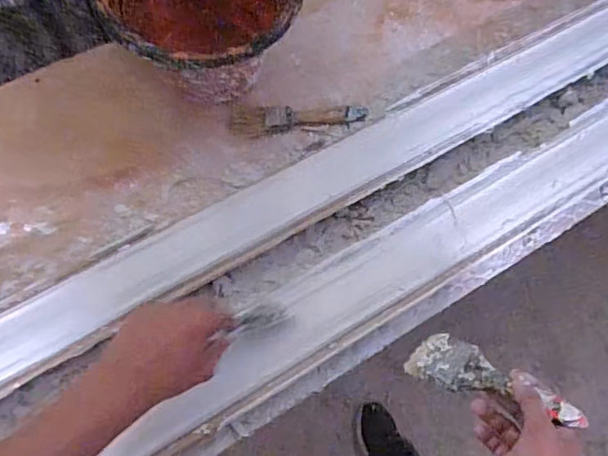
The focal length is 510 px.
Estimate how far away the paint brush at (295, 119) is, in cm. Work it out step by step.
Opposite edges: (228, 123), (366, 118)
Actual size across the line of sight ~ 20.0 cm
Size in the image = sqrt((366 - 228)**2 + (123 - 118)**2) = 138 px
Depth = focal length * actual size / size in the image = 510 * 20.0 / 138 = 73.9 cm
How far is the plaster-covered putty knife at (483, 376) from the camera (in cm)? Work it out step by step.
Opposite edges: (413, 350), (588, 425)
Actual size across the line of sight ~ 19.5 cm
Size in the image = sqrt((588 - 413)**2 + (425 - 350)**2) = 190 px
Depth = focal length * actual size / size in the image = 510 * 19.5 / 190 = 52.3 cm
